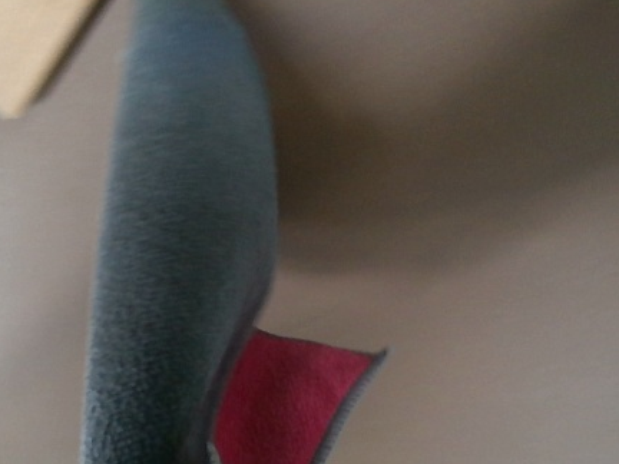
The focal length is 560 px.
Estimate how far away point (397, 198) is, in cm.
25.3
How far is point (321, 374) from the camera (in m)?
0.199
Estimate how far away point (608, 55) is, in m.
0.191
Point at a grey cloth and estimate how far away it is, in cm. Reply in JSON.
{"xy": [189, 225], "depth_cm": 17.1}
